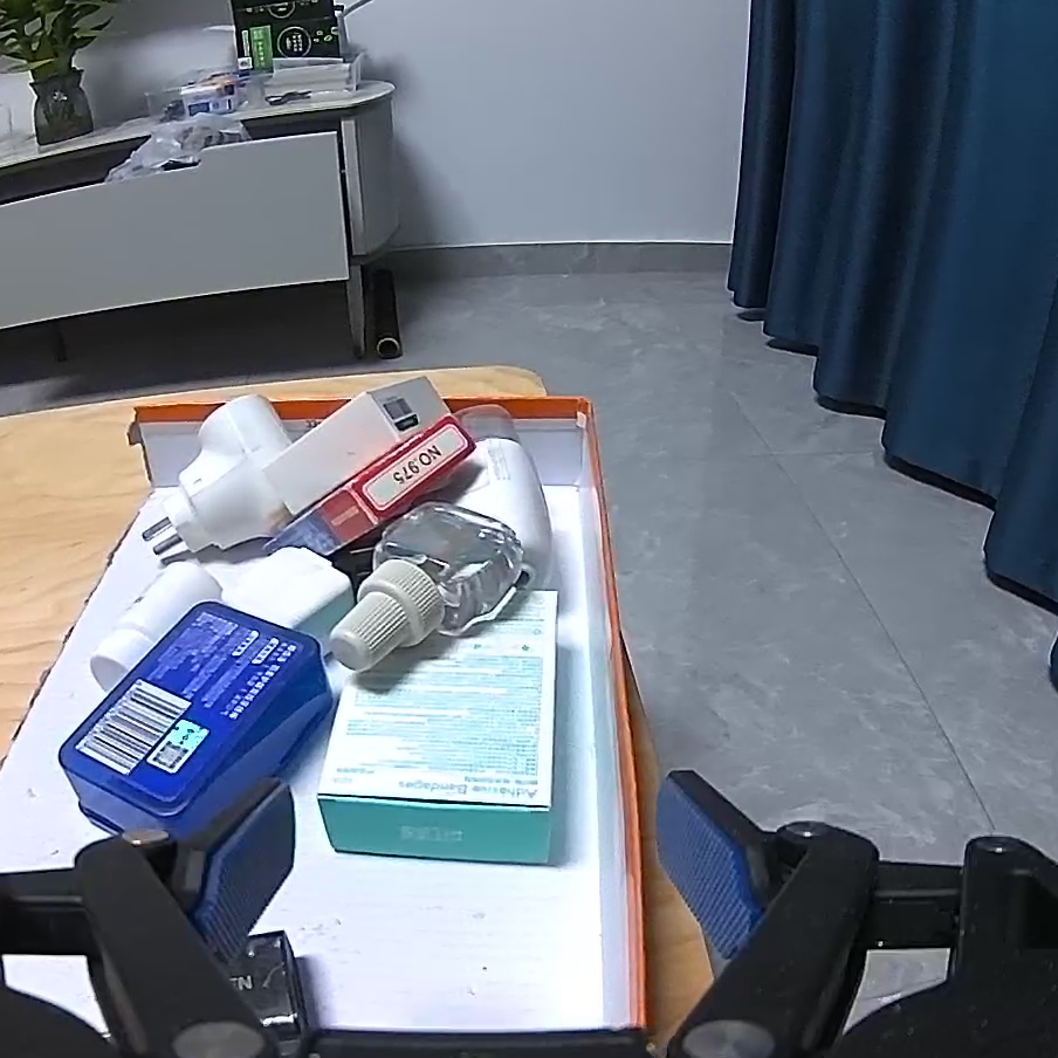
Is the breadth of the teal box at pixel (x=439, y=757) smaller than 9 cm? Reply YES or NO.
YES
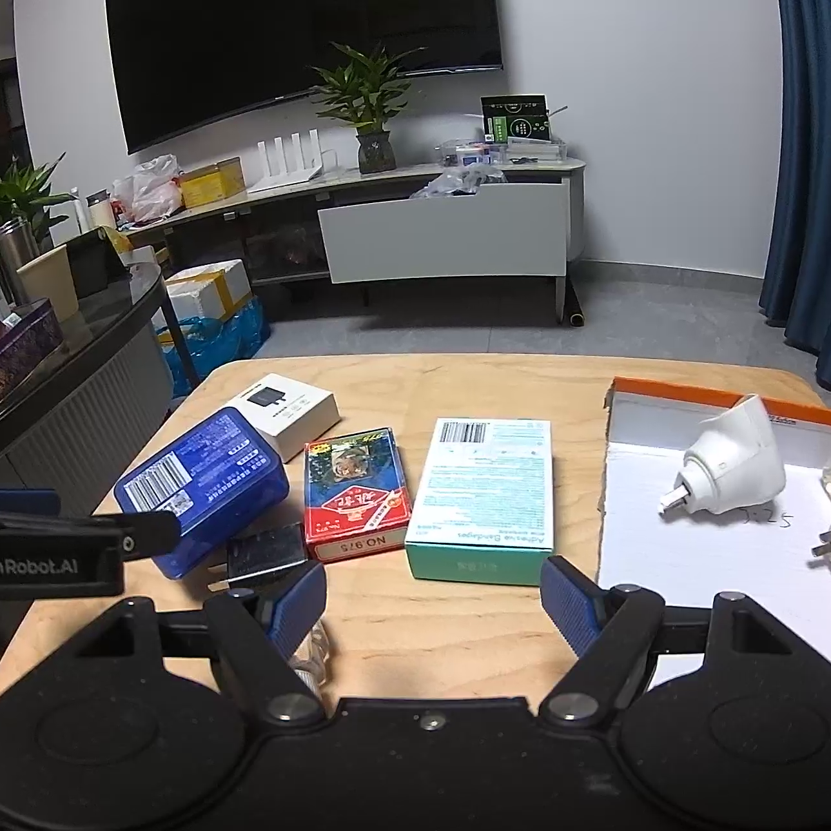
Is the breadth of the red card pack smaller than 2 cm? Reply YES or NO.
NO
